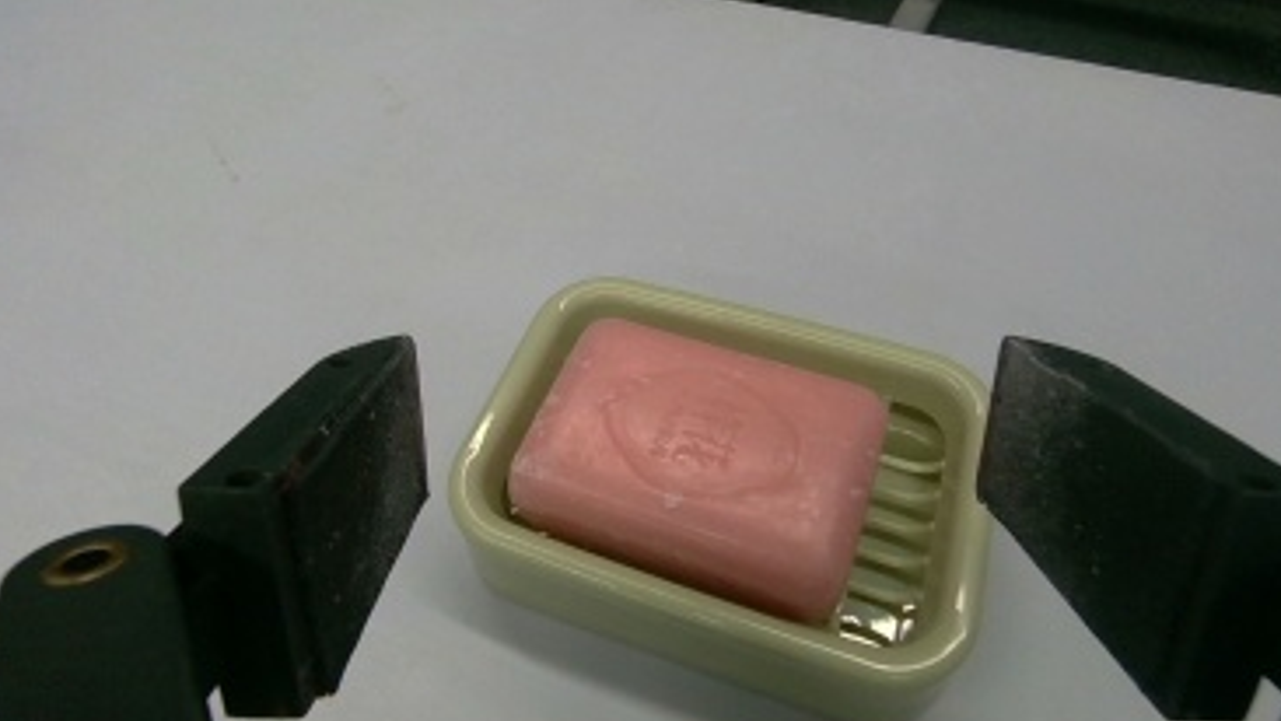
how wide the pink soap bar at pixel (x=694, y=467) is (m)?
0.074 m

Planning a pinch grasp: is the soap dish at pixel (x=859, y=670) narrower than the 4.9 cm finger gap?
No

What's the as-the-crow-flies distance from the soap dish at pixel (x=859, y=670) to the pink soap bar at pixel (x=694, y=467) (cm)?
5.2 cm

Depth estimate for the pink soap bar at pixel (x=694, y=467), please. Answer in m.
0.165 m

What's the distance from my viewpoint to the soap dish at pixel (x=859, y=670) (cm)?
15.2 cm

